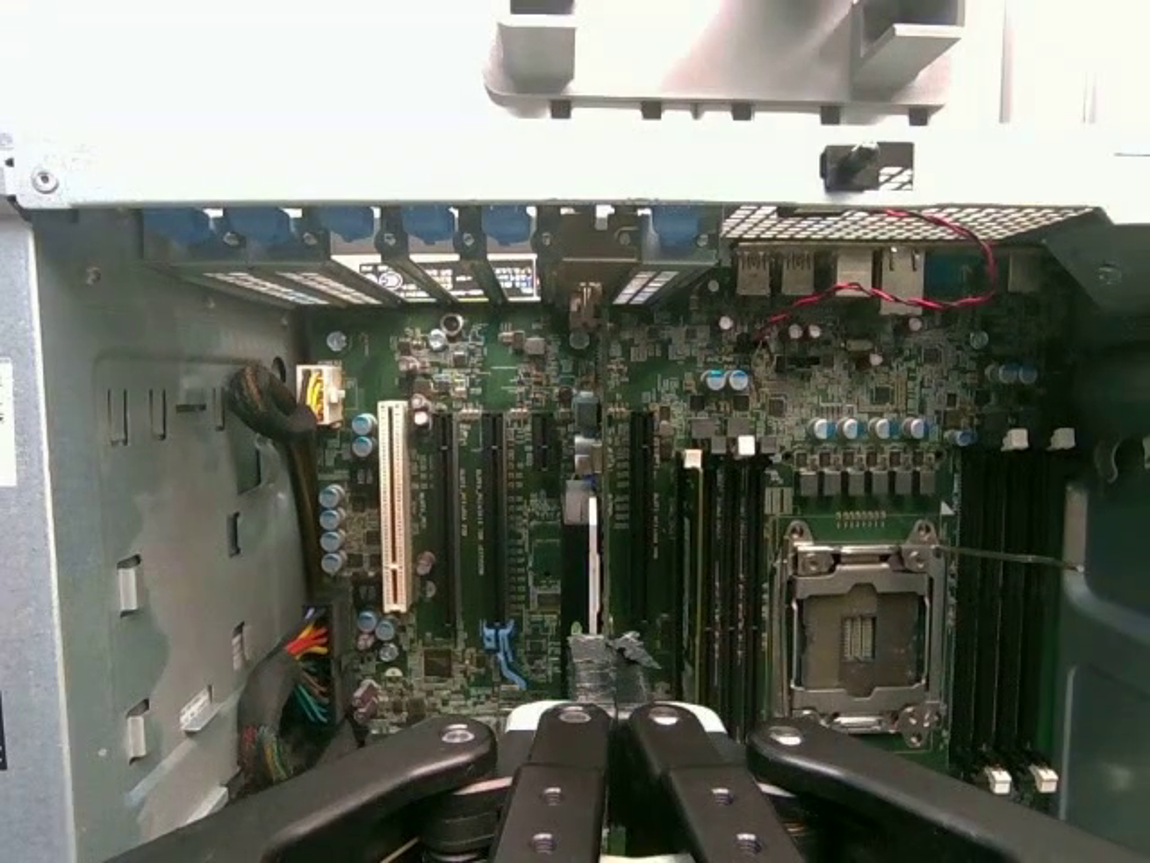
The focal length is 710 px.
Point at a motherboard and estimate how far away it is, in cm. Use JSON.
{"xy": [721, 477], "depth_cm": 29.5}
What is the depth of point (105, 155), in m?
0.139
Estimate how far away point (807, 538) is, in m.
0.304
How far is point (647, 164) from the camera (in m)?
0.144
